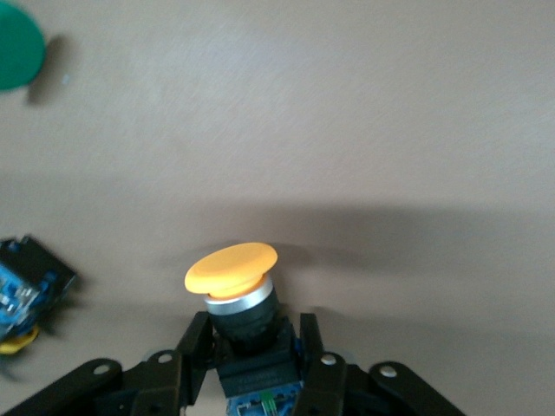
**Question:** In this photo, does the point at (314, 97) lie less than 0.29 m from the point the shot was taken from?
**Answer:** yes

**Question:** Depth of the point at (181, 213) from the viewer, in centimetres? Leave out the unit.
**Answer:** 16.6

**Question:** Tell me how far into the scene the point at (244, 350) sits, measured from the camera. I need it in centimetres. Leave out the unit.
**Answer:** 13.5

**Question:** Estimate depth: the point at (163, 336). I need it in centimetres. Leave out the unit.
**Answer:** 17.5

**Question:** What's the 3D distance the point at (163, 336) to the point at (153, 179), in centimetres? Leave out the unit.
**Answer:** 8.2

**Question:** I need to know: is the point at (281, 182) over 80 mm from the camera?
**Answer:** yes

